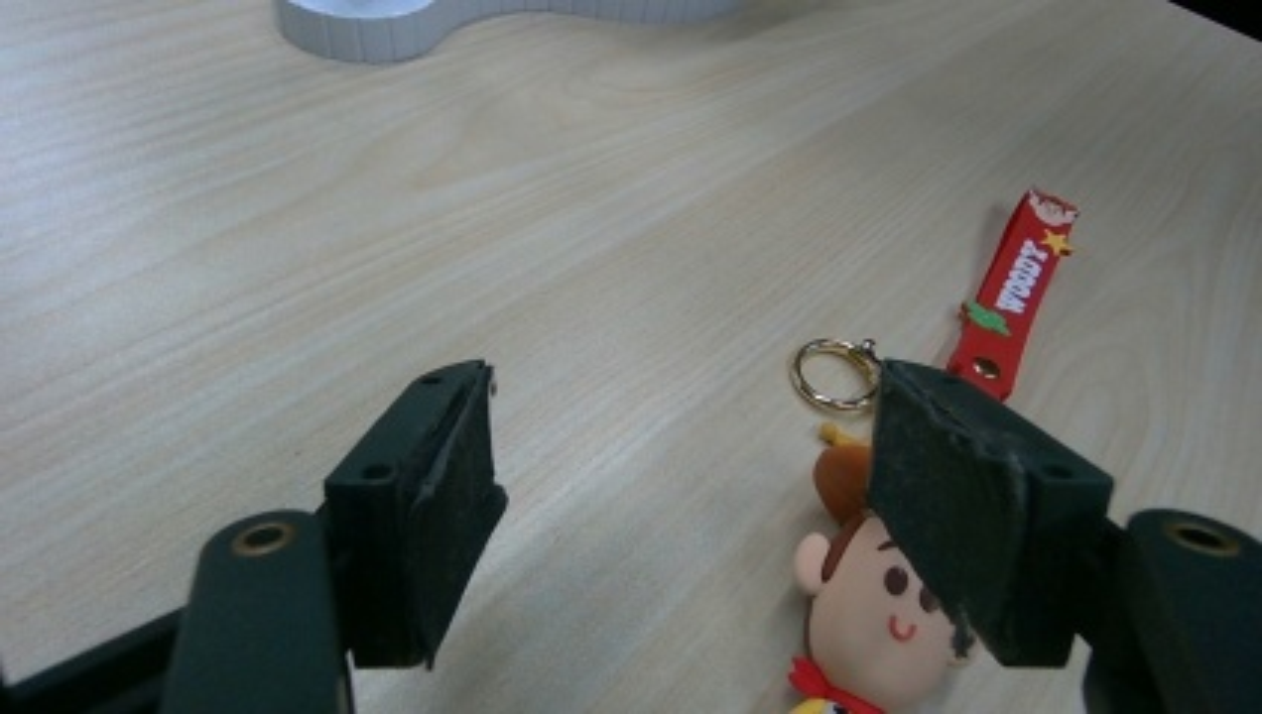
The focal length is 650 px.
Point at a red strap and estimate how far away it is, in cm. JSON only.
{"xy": [995, 316], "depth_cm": 18.4}
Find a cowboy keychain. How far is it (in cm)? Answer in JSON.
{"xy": [888, 644], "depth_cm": 10.6}
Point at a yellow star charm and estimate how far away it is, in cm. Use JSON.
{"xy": [1055, 239], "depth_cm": 20.4}
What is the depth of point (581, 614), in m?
0.121
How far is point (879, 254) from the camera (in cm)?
20.5
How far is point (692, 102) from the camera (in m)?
0.242
